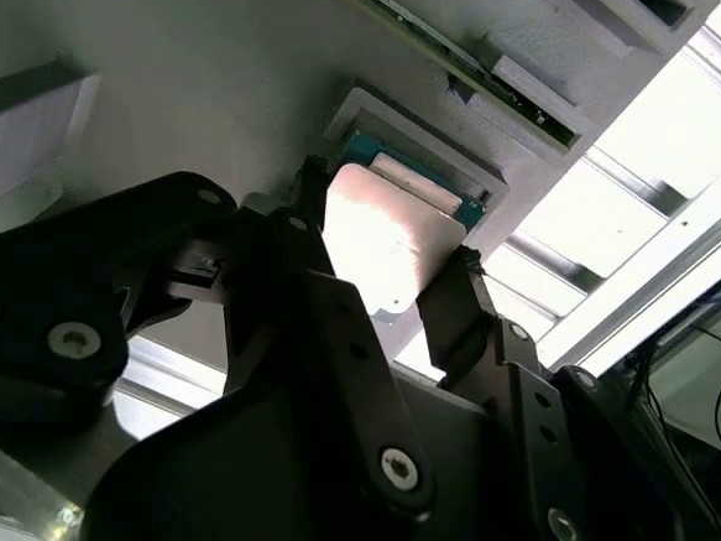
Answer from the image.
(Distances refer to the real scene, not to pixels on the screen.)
What distance is there between the point at [72, 146] and the point at [204, 35]? Answer in a sentence.
The straight-line distance between the point at [72, 146] and the point at [204, 35] is 6.0 cm.
Tell me the distance from the viewpoint to the point at [186, 123]. Answer in a sentence.
The estimated depth of the point at [186, 123] from the camera is 15.4 cm.
Please determine how far apart the point at [532, 506] and the point at [449, 269] are. Answer in a sentence.
The direct distance between the point at [532, 506] and the point at [449, 269] works out to 8.6 cm.
